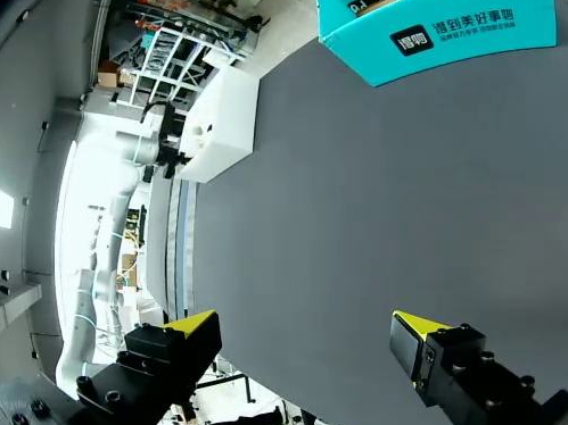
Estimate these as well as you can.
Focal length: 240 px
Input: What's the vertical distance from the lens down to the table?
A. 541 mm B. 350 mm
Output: B.
